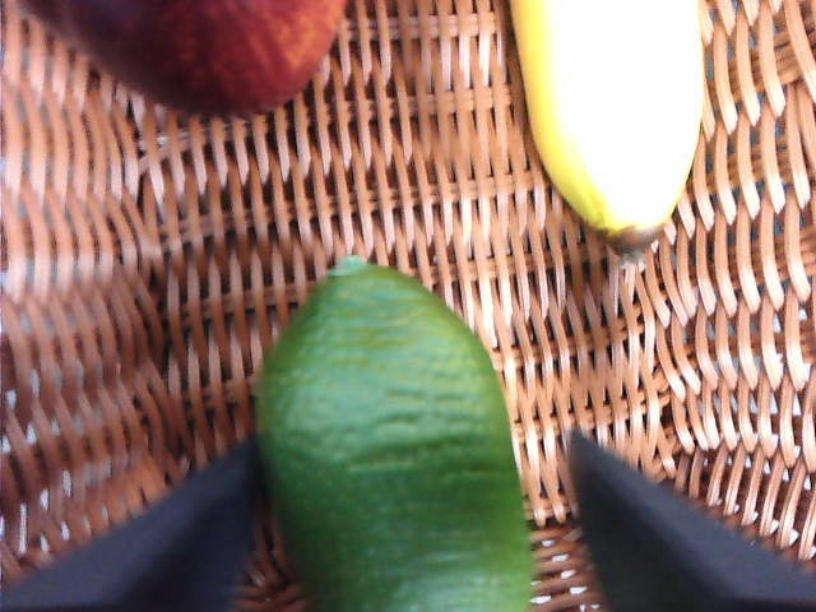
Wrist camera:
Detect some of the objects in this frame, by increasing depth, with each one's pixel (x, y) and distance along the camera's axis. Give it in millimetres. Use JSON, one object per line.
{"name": "green avocado", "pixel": [384, 432], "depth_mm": 100}
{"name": "yellow banana", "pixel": [615, 92], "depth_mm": 124}
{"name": "brown wicker basket", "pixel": [152, 254], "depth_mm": 144}

